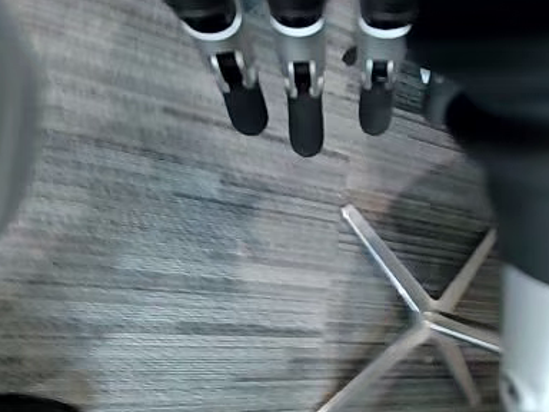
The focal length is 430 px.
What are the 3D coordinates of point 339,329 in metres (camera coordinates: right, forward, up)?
(0.103, 0.671, -0.196)

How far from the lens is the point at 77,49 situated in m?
0.56

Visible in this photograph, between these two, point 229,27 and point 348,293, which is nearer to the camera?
point 229,27

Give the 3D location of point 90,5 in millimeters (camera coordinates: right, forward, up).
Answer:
(-208, 561, 234)

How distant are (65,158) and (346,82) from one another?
39.9cm

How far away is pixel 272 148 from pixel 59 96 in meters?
0.26

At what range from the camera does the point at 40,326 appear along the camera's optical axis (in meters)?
0.55

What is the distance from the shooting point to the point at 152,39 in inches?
22.95

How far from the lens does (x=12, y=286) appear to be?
0.54 metres

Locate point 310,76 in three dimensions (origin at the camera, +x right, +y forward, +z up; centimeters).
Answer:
(1.4, 15.8, 4.7)

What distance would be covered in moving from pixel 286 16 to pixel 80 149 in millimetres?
489

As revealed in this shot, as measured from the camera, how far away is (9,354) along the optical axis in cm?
53.7

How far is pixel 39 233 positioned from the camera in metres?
0.55

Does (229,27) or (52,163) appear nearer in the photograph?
(229,27)

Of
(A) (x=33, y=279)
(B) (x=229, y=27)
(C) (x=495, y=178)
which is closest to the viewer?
(C) (x=495, y=178)

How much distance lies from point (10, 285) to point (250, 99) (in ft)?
1.58

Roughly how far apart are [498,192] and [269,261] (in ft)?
1.90

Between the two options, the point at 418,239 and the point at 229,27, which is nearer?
the point at 229,27

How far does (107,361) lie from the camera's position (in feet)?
1.87

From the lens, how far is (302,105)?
0.17 metres

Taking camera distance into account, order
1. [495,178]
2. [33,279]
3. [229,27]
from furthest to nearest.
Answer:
[33,279] → [229,27] → [495,178]

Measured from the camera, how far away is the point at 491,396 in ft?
2.54

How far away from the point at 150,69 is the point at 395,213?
0.42 metres
